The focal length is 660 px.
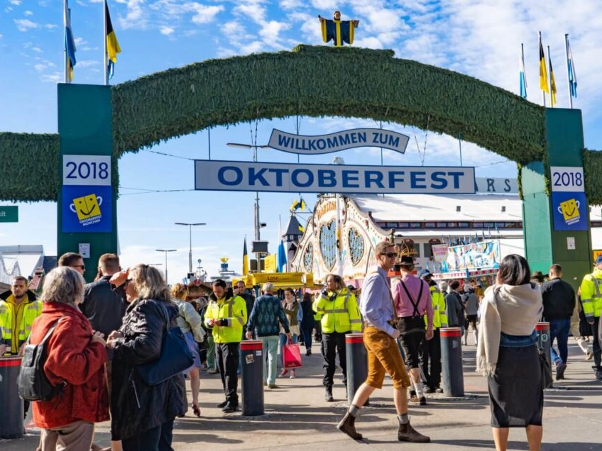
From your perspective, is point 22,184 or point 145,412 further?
point 22,184

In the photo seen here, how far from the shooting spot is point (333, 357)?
408 inches

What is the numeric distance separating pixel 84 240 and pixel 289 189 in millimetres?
4849

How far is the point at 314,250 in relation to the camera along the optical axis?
189 ft

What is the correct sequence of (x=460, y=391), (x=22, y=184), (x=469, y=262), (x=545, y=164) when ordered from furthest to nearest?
(x=469, y=262), (x=545, y=164), (x=22, y=184), (x=460, y=391)

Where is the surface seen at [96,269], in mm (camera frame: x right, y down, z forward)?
(-4416, 946, 14346)

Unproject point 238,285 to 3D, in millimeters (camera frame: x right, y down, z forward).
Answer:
(-1150, 1100, 12066)

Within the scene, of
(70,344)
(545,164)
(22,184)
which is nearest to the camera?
(70,344)

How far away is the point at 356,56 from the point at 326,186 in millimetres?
3336

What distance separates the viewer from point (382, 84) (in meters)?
16.4

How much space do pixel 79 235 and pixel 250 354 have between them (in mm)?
6985

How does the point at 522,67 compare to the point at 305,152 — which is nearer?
the point at 305,152

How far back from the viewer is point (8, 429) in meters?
7.76

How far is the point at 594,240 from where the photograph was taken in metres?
31.9

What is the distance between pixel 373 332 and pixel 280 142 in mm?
9683

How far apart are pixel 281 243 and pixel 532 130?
3647 cm

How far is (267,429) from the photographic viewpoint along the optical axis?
783cm

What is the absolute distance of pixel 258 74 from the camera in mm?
15641

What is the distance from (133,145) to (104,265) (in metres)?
8.80

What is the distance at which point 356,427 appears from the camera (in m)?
7.56

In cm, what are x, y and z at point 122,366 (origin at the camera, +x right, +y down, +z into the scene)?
(-122, 97, 453)

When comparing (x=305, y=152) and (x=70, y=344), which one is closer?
(x=70, y=344)

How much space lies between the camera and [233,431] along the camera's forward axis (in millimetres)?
7816
